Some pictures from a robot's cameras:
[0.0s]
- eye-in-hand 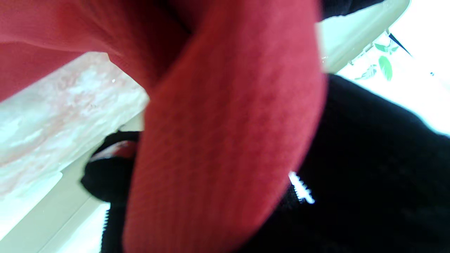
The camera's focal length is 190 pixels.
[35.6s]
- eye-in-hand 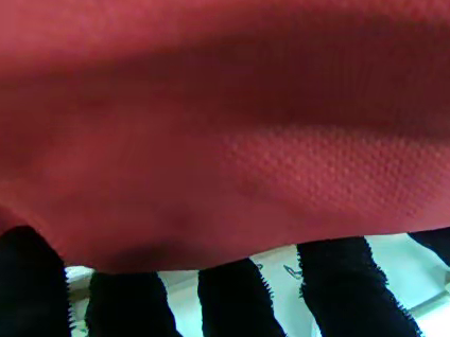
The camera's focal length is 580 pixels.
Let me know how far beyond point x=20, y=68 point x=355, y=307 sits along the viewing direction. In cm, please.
The distance from the camera to point x=355, y=307 exceeds that to point x=20, y=68 by 4.2cm.
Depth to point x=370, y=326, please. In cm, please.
The range from the camera to point x=370, y=326 is 10.3cm.
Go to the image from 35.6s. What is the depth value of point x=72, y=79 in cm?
The photo places point x=72, y=79 at a depth of 6.9cm.
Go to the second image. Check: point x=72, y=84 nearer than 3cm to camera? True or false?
false
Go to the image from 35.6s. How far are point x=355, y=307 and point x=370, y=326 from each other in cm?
Between point x=355, y=307 and point x=370, y=326, the distance is 0.5cm.
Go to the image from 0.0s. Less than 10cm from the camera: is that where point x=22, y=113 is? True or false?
false
